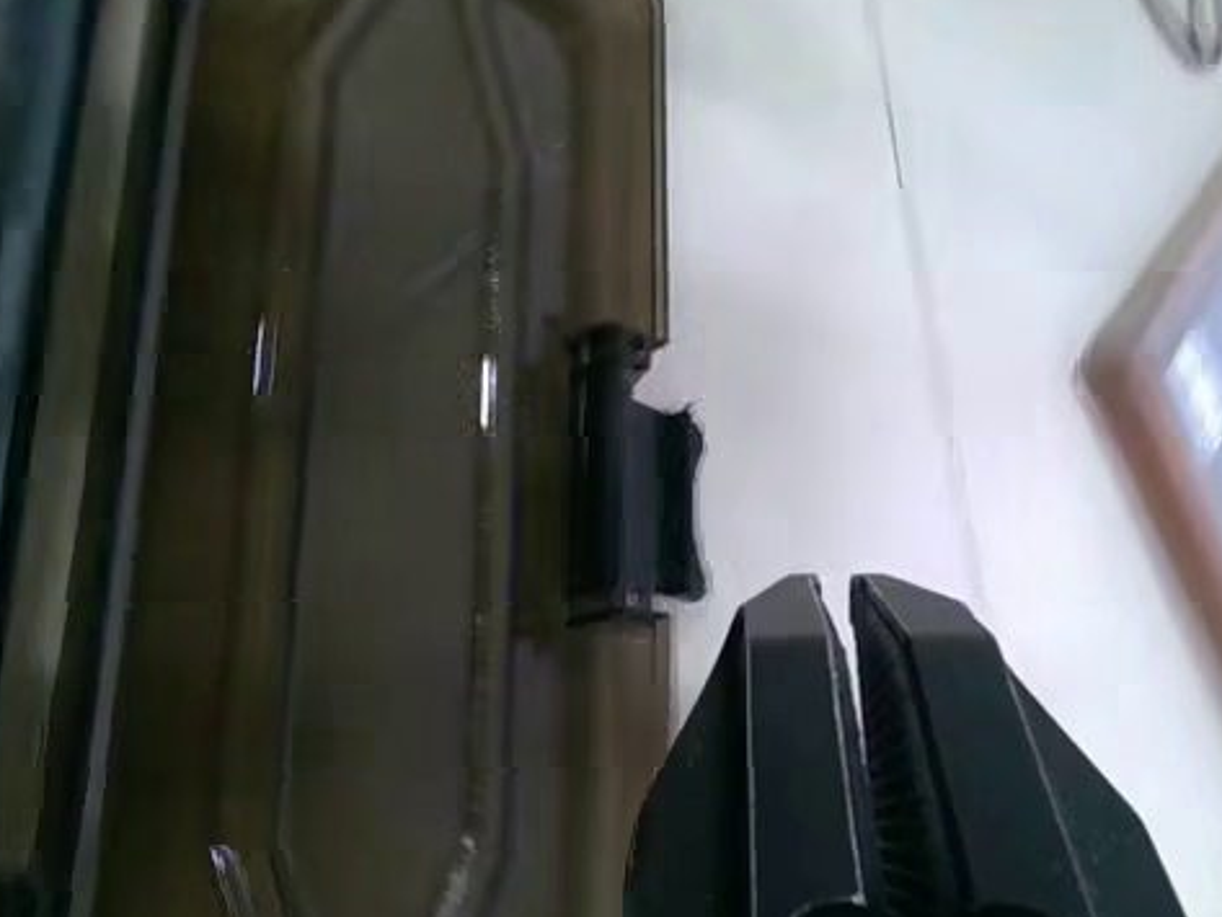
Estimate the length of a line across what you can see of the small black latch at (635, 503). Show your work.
True size ≈ 5.3 cm
Edge pixels: (635, 331), (635, 618)
Apparent size = 618 - 331 = 287 px
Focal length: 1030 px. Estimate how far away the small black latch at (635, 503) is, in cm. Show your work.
Depth = focal length * true size / apparent size = 1030 * 5.3 / 287 = 19.0 cm
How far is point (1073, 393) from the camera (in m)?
0.343
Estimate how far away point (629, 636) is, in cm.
17.7
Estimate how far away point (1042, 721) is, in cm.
7.1
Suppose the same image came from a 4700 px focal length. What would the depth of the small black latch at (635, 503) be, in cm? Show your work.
Depth = focal length * true size / apparent size = 4700 * 5.3 / 287 = 86.8 cm
